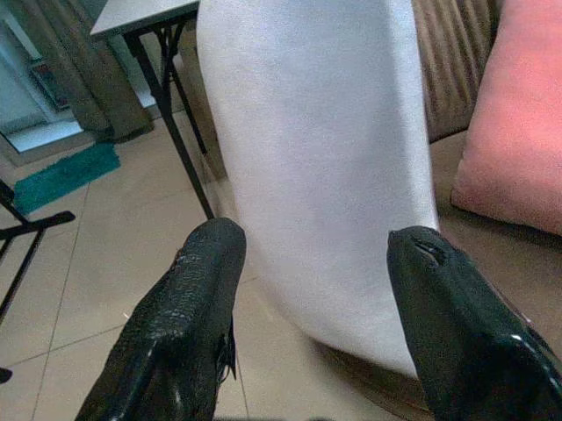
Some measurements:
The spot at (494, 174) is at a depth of 20.6 inches.
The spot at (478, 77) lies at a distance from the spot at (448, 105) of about 3.0 inches.
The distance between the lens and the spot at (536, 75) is 18.9 inches.
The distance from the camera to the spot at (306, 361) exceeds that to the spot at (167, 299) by 32.4 inches.
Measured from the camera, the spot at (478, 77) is 27.4 inches away.
